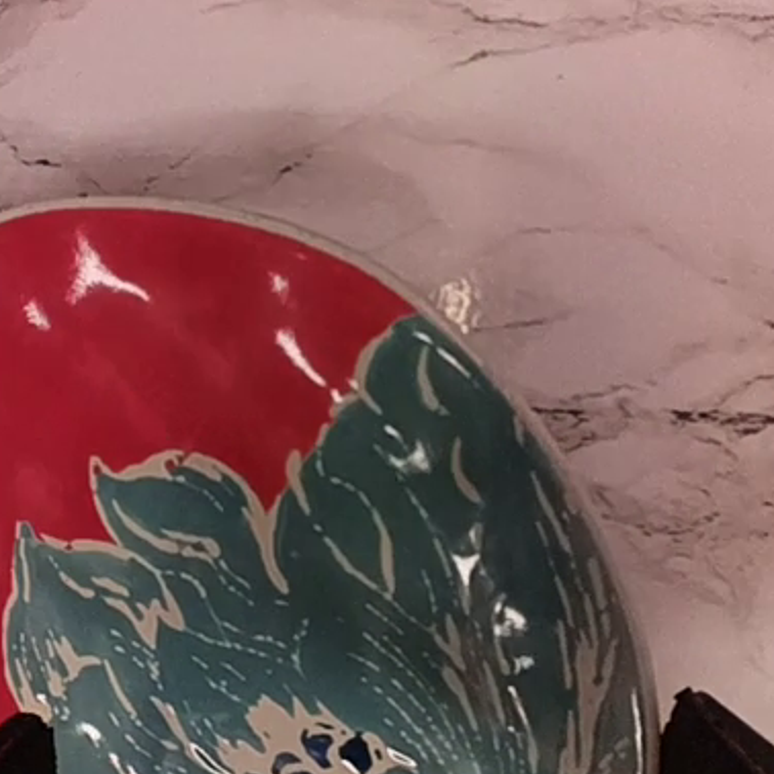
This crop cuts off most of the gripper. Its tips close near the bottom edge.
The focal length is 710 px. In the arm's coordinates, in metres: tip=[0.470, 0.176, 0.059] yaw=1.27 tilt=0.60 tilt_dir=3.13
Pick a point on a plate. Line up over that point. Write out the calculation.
Plate: at (142, 474)
Spot straight below the gripper: (376, 711)
Error right in the picture: about -0.045 m
Error up in the picture: about 0.044 m
Picture right, in the arm's axes = (cos(yaw), sin(yaw)) = (cos(1.27), sin(1.27)) = (0.296, 0.955)
Picture up, in the arm's axes = (-sin(yaw), cos(yaw)) = (-0.955, 0.296)
Move = error right * picture right + error up * picture up = -0.045 * (0.296, 0.955) + 0.044 * (-0.955, 0.296) = (-0.055, -0.030) m
New position = tip + move = (0.470, 0.176) + (-0.055, -0.030) = (0.415, 0.146) m
Distance to move = sqrt((-0.055)^2 + (-0.030)^2) = 0.063 m
Lined up already (within 0.02 m)? 0.063 >= 0.02, so no
